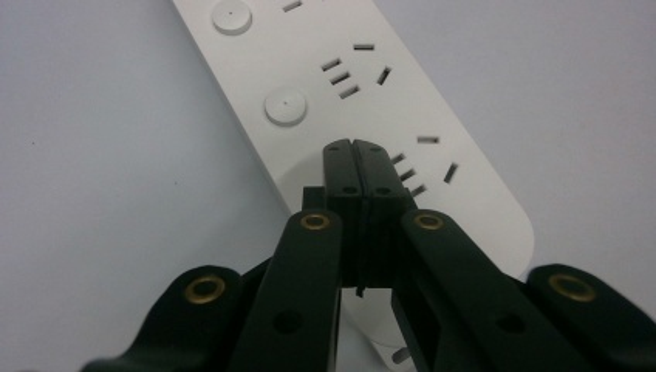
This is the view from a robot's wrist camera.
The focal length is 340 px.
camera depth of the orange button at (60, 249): Not found
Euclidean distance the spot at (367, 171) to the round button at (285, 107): 0.045 m
